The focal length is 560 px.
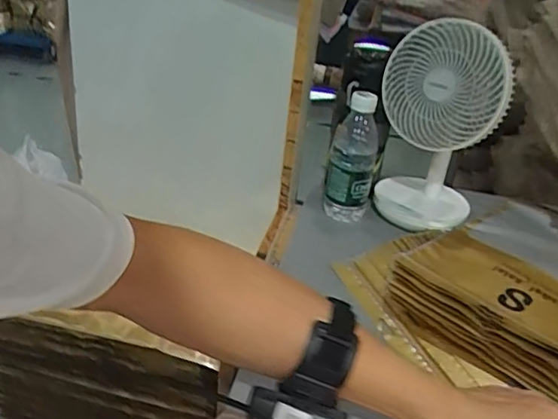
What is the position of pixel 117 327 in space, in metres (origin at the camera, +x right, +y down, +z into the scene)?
(-0.204, 0.149, 0.710)

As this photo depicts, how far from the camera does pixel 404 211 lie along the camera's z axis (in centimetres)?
77.7

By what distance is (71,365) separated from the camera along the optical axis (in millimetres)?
751

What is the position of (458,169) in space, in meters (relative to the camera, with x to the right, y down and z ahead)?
(0.409, -0.090, 1.272)

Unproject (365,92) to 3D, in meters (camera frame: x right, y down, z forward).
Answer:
(0.109, -0.148, 0.706)

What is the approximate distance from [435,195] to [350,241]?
15.4 centimetres

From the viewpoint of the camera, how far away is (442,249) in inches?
27.13

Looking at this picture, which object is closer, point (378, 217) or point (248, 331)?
point (248, 331)

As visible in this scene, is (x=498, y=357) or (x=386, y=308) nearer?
(x=498, y=357)

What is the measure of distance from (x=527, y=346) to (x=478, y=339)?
0.145ft

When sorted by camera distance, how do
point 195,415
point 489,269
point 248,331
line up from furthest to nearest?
1. point 195,415
2. point 489,269
3. point 248,331

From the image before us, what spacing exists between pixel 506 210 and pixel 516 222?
32 millimetres

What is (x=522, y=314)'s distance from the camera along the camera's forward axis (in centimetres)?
59.4

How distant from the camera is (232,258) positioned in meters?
0.395

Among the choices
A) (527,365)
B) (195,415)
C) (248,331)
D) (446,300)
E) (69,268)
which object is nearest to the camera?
(69,268)

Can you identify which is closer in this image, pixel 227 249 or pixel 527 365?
pixel 227 249

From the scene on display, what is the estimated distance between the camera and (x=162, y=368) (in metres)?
0.719

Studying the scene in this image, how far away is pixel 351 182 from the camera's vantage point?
74.2 cm

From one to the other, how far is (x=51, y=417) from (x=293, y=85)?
1.891 ft

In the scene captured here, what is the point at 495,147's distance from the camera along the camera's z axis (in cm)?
120.6

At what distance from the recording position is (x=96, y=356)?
29.03 inches

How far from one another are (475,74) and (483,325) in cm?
29.6

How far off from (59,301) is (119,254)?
0.144 feet
